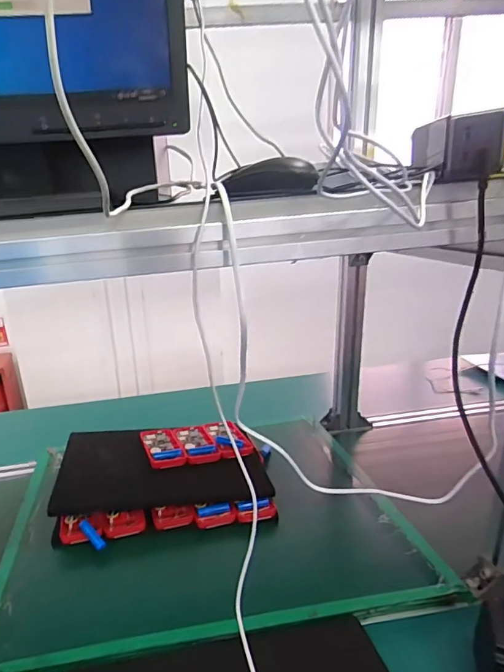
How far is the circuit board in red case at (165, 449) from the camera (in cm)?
82.9
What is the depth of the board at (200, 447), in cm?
83.4
